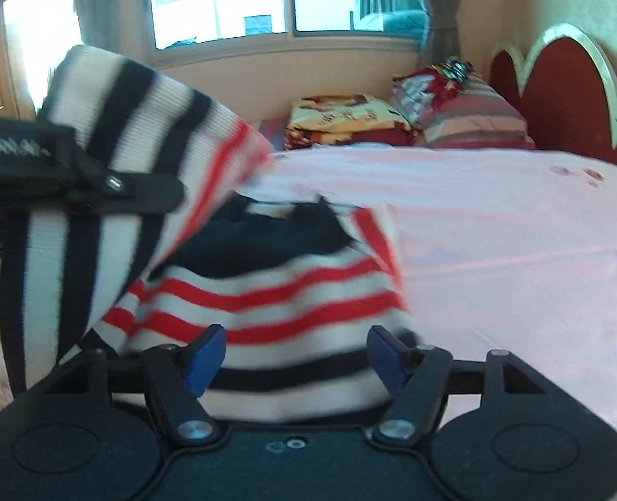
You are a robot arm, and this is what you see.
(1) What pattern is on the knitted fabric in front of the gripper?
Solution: Black, white and red stripes
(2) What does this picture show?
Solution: A gripper is handling a striped knitted garment on a bed with a pale pink cover, in a room with a window and folded bedding in the background.
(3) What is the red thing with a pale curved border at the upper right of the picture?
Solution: It is the headboard of the bed.
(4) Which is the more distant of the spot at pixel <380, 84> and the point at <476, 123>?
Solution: spot at pixel <380, 84>
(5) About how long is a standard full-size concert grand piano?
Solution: About 9 feet (2.7 metres)
